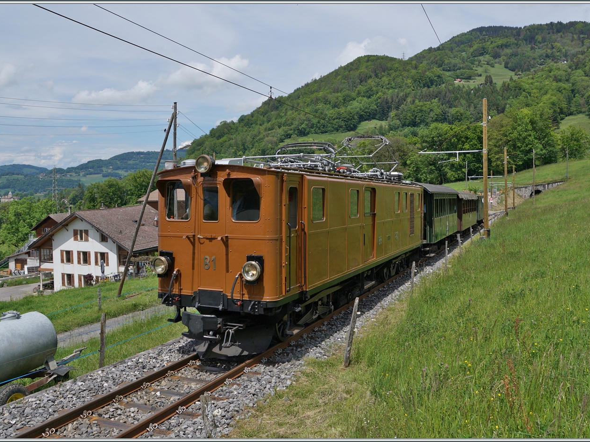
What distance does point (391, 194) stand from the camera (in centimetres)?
1287

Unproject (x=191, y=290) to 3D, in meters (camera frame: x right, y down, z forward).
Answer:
(-1.86, 1.26, 7.71)

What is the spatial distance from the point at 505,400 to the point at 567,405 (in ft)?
1.76

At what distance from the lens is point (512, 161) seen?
7740 cm

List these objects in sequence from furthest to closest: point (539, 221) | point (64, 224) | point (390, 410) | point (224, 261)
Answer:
point (64, 224) > point (539, 221) > point (224, 261) > point (390, 410)

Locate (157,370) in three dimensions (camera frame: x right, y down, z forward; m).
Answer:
(-2.28, 2.47, 7.07)

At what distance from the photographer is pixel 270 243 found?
7168 millimetres

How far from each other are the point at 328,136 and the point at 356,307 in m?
55.9

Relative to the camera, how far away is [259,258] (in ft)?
23.5

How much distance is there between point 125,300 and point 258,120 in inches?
1288

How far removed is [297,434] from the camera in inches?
202

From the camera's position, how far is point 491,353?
5582mm

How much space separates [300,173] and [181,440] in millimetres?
4823

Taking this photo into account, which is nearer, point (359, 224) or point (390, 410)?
point (390, 410)

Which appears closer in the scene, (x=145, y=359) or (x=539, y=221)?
(x=145, y=359)

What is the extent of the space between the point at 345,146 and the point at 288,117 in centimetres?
3308

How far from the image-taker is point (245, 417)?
5.56 meters

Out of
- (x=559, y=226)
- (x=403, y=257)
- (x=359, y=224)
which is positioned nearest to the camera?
(x=359, y=224)

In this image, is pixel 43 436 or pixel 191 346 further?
pixel 191 346

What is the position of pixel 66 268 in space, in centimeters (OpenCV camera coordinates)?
(-2285, 478, 4295)

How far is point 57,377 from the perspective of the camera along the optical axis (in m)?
7.33

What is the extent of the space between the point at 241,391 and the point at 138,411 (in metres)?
1.41

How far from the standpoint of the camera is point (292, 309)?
8050mm
